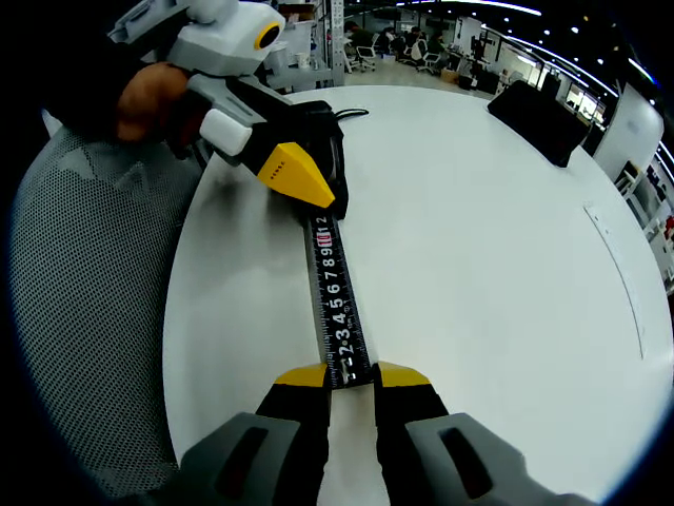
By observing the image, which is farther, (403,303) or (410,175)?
(410,175)

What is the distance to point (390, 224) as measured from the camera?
181 mm

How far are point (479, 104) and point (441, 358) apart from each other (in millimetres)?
604

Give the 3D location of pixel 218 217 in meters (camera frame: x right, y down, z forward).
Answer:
(-0.126, -0.041, 0.192)

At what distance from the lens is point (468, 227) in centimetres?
17.9

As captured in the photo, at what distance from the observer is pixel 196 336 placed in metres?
0.132

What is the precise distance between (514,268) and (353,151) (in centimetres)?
21.2

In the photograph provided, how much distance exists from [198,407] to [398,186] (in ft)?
0.835

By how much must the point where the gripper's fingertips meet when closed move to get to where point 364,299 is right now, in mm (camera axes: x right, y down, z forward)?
(8, -34, 22)

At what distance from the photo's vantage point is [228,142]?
108mm

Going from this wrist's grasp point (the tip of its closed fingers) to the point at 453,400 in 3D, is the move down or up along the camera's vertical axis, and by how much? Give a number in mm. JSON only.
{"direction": "down", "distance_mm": 28}

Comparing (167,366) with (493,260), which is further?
(493,260)

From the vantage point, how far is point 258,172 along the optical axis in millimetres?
125

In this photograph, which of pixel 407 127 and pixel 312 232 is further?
pixel 407 127

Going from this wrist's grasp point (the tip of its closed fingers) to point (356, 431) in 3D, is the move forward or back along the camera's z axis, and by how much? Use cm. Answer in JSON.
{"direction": "back", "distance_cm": 2.3}

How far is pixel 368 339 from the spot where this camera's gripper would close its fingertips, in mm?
17

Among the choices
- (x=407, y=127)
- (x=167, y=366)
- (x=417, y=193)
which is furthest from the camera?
(x=407, y=127)

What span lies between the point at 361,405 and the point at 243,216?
0.596 feet

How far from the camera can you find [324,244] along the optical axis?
0.508 feet

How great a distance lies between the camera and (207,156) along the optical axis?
0.255 metres

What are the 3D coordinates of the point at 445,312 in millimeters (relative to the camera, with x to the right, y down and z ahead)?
(69, 37, 141)

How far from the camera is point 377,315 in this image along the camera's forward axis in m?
0.141

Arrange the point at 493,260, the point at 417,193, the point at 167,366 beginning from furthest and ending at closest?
1. the point at 417,193
2. the point at 493,260
3. the point at 167,366

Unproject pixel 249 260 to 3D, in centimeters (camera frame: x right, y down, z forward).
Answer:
(-7.7, 0.2, 16.5)

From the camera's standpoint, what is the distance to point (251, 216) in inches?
7.49

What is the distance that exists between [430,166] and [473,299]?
0.159 meters

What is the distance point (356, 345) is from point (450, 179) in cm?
19.6
